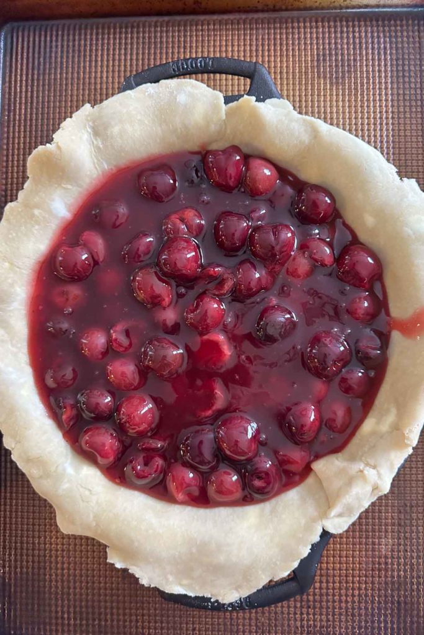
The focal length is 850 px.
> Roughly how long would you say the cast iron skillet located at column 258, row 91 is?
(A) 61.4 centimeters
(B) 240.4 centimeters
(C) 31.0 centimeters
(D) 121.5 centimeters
(C) 31.0 centimeters
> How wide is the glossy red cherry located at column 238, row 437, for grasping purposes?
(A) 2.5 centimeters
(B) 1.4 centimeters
(A) 2.5 centimeters
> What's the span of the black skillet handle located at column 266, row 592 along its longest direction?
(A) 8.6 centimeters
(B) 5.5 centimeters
(A) 8.6 centimeters
